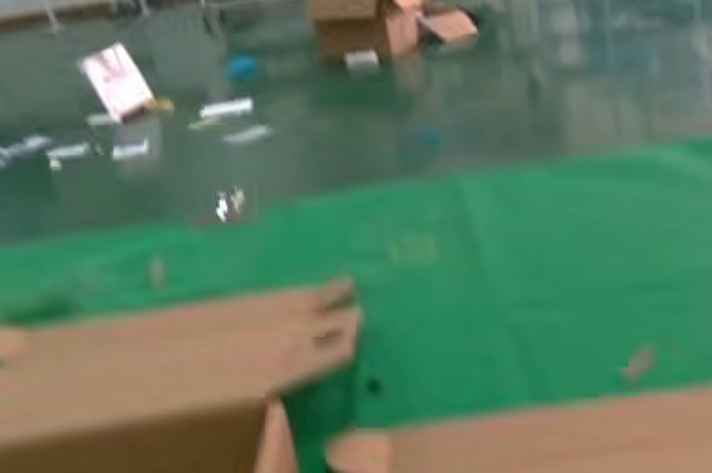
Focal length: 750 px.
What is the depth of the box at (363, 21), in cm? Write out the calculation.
Actual size ≈ 59.8 cm
Edges: (315, 28), (418, 14)
Apparent size = √((418 − 315)² + (28 − 14)²) = 104 px
Depth = focal length × actual size / apparent size = 750 × 59.8 / 104 = 431.2 cm
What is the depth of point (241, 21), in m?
5.648
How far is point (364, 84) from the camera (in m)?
3.998
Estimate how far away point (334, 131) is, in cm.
340.6
